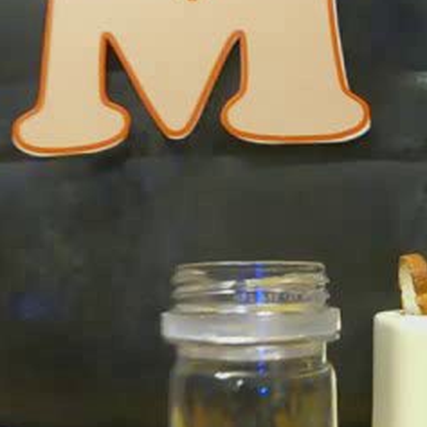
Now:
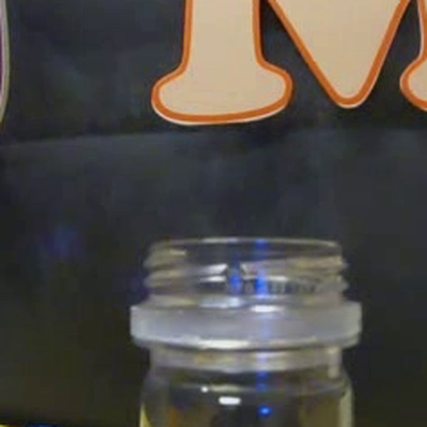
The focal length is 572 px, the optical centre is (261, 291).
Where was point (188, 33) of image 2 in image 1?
[44, 74]
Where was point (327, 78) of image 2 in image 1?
[159, 113]
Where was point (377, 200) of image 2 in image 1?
[198, 217]
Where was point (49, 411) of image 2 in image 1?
out of view
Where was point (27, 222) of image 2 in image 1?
out of view
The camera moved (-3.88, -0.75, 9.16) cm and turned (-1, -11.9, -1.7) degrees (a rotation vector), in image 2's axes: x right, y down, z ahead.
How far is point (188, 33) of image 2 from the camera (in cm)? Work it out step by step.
Match in image 1: (44, 74)
Lens distortion: too large to triangulate
Estimated depth ≈ 47.0 cm
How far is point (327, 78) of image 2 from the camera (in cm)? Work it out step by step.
Match in image 1: (159, 113)
Lens distortion: too large to triangulate
Estimated depth ≈ 44.9 cm
